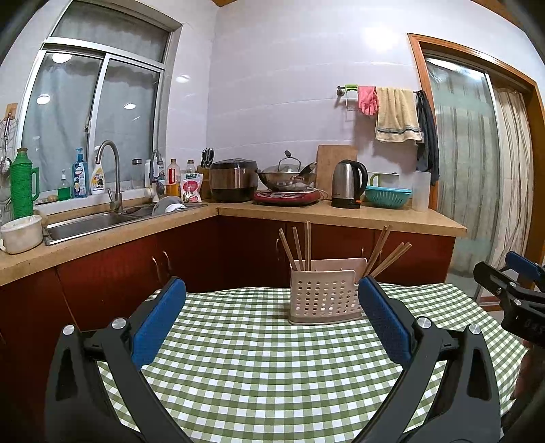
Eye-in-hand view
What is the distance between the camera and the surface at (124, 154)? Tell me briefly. The camera sees the surface at (124, 154) at a depth of 45 inches.
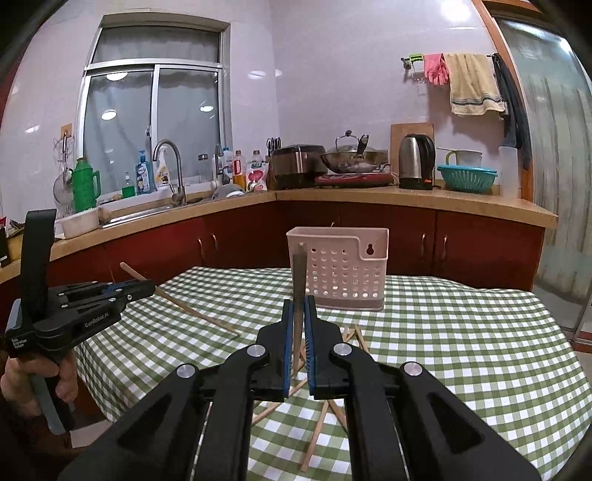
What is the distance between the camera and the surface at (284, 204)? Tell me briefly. The camera sees the surface at (284, 204) at a depth of 41 inches.
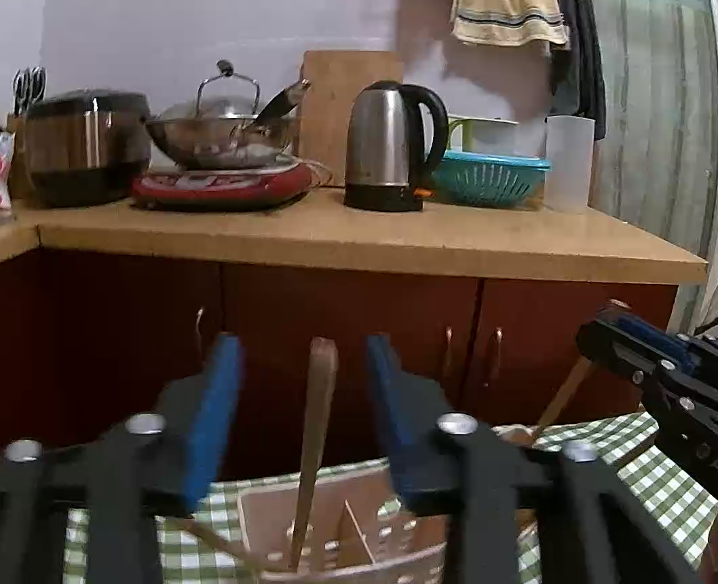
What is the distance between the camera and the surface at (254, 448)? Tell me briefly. The camera sees the surface at (254, 448) at a depth of 27 inches.
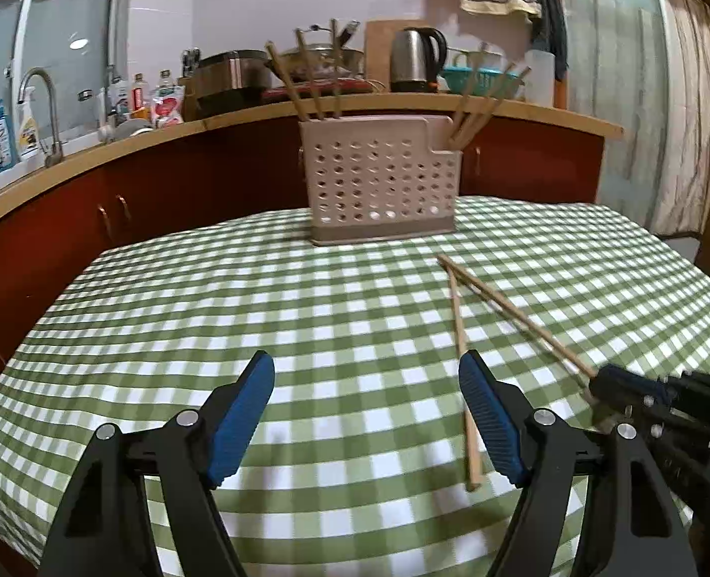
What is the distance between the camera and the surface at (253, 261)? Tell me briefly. The camera sees the surface at (253, 261) at a depth of 14 inches.
